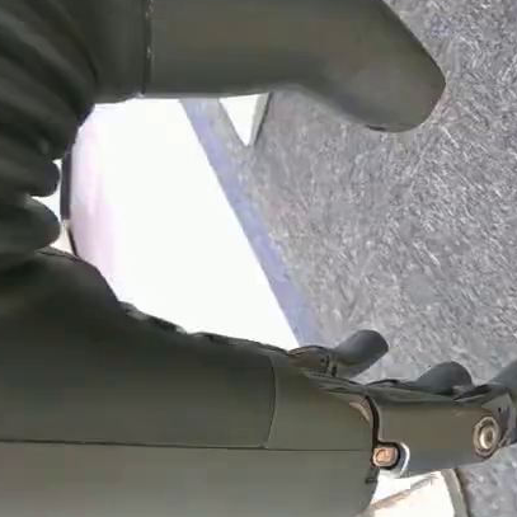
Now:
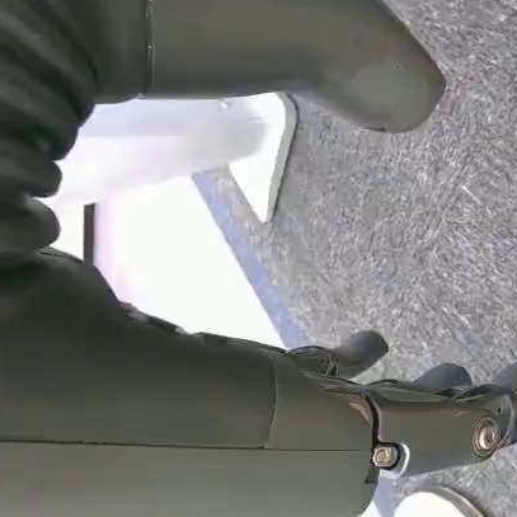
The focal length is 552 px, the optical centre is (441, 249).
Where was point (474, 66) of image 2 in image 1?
[464, 8]
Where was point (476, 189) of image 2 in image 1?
[455, 132]
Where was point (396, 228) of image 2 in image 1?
[376, 162]
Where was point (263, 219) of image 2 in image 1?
[246, 142]
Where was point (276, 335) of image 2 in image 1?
[255, 258]
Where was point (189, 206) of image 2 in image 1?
[173, 121]
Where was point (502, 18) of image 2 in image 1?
out of view
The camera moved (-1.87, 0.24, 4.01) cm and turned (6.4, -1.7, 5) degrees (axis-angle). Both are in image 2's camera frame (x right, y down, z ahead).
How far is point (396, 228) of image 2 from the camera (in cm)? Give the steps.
In image 1: (376, 162)
Lens distortion: small
With the camera's turn undone = (376, 162) rotated by (-6.4, 1.7, -5) degrees = (389, 230)
Disparity in x = 389 - 396 = -7 px, too small to triangulate
Depth by eye ≈ 106.5 cm
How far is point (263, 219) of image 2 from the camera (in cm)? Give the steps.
In image 1: (246, 142)
Lens distortion: small
With the camera's turn undone = (246, 142) rotated by (-6.4, 1.7, -5) degrees = (261, 222)
Disparity in y = 222 - 219 = 3 px, too small to triangulate
Depth by eye ≈ 145.5 cm
